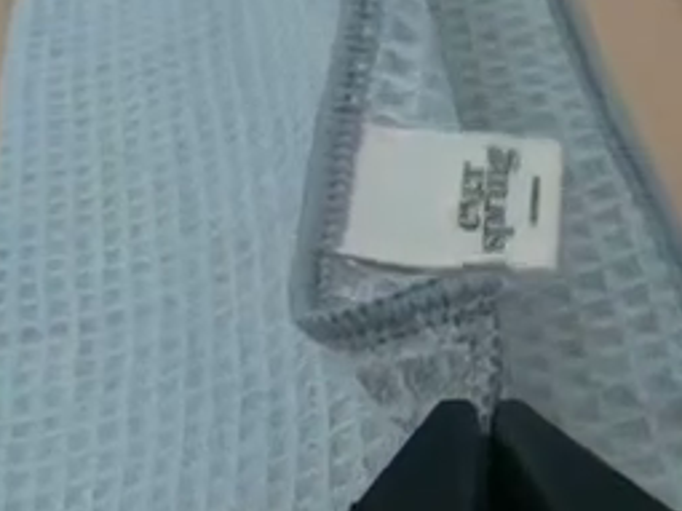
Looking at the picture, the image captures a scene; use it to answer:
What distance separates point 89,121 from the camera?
0.27 m

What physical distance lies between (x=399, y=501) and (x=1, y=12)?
1.016ft

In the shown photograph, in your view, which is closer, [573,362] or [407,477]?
[407,477]

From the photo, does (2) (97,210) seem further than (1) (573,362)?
Yes

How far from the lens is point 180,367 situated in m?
0.20

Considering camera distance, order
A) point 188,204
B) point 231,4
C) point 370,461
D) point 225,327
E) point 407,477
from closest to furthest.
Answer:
point 407,477, point 370,461, point 225,327, point 188,204, point 231,4

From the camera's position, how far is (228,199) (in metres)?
0.23

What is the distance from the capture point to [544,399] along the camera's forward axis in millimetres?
166

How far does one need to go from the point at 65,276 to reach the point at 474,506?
0.18 metres

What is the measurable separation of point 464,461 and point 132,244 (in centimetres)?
16.2

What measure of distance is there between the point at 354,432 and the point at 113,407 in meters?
0.06

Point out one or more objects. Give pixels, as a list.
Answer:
- white label (461, 199)

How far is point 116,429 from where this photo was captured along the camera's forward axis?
0.20 metres

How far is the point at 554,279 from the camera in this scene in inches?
7.10

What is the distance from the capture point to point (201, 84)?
25.8 cm

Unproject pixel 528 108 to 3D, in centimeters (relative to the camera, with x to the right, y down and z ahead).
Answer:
(4.6, -3.6, 21.0)

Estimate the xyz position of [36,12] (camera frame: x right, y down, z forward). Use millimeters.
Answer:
(-107, -85, 317)

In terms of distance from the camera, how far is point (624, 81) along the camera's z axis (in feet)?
0.67
